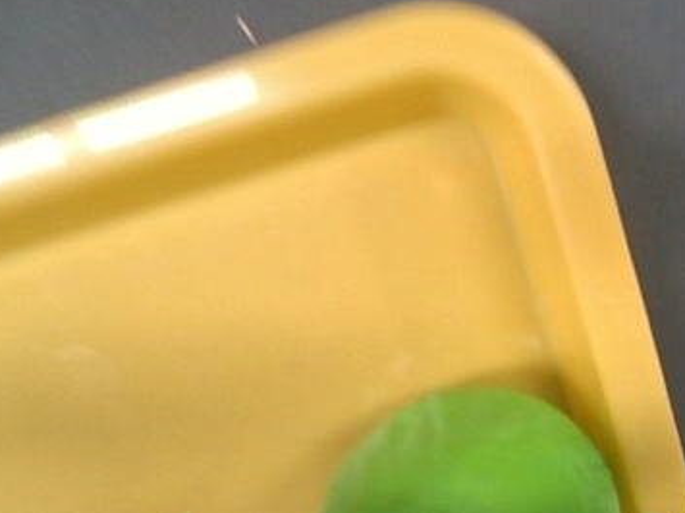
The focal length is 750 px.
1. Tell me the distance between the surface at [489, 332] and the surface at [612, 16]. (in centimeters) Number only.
8.7
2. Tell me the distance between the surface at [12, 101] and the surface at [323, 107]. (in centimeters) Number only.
8.8
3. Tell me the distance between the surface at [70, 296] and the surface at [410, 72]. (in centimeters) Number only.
11.3
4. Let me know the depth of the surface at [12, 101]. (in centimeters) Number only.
21.1
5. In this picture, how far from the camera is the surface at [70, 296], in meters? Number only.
0.217
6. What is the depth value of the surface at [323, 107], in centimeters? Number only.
17.9
